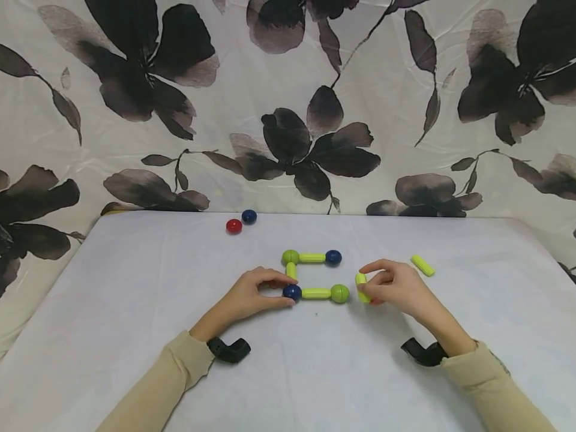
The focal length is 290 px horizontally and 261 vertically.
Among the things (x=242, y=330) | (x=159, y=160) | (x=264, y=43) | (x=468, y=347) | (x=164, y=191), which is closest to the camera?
(x=468, y=347)

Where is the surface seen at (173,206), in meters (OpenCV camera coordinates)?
(-0.271, -0.025, 0.695)

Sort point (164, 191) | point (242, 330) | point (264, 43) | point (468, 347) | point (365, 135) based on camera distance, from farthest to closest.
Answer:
point (164, 191) → point (365, 135) → point (242, 330) → point (264, 43) → point (468, 347)

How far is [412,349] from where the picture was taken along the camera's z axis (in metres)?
0.417

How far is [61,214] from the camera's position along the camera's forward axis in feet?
1.883

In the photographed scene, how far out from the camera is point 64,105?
1.585 feet

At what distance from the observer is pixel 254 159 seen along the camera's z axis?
58.2cm

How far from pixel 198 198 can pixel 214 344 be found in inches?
14.32

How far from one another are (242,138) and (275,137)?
0.061 m

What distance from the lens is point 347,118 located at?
20.33 inches

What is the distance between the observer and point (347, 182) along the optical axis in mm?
629

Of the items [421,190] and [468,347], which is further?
[421,190]

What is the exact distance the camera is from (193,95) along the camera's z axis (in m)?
0.485

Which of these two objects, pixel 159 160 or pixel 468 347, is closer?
pixel 468 347

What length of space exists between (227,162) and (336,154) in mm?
219

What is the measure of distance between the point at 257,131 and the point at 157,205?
1.058ft

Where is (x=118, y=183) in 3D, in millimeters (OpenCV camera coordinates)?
(-365, -77, 634)

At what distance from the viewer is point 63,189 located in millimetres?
535

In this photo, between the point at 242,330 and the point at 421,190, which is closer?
the point at 242,330

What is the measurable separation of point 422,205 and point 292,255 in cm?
34.4

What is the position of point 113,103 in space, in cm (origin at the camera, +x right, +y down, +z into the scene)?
(-30.0, -21.5, 50.6)

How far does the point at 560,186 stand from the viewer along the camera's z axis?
21.42 inches

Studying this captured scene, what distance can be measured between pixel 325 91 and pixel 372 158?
0.177m
